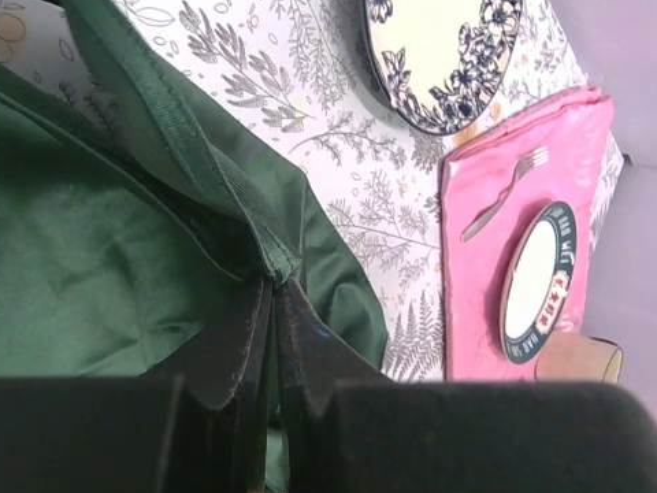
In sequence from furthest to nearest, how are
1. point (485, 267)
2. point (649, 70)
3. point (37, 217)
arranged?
1. point (649, 70)
2. point (485, 267)
3. point (37, 217)

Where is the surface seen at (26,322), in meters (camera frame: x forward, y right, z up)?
(0.229, -0.134, -0.034)

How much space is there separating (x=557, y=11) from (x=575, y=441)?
64.7cm

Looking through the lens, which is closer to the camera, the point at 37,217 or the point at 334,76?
the point at 37,217

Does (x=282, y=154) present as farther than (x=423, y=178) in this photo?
No

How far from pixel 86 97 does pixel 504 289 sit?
0.49 m

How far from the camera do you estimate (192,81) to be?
271mm

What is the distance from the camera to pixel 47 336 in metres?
0.24

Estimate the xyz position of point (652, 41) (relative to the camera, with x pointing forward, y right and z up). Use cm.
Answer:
(59.6, 34.8, 22.1)

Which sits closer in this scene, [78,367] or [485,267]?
[78,367]

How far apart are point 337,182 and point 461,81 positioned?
15.4 centimetres

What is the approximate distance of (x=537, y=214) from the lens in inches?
25.27

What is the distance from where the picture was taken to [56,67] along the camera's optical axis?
218 mm

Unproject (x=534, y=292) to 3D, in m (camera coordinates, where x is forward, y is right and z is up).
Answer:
(0.695, 0.255, -0.056)

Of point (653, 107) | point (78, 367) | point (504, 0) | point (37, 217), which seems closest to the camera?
point (37, 217)

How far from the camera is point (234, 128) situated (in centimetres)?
28.6

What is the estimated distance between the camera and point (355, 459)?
33 millimetres

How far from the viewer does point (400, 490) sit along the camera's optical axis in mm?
31

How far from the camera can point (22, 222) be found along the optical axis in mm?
216

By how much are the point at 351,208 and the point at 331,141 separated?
2.19 inches

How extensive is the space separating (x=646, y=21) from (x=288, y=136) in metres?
0.45

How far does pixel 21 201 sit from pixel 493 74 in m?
0.39

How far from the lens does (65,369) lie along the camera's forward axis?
0.25 m
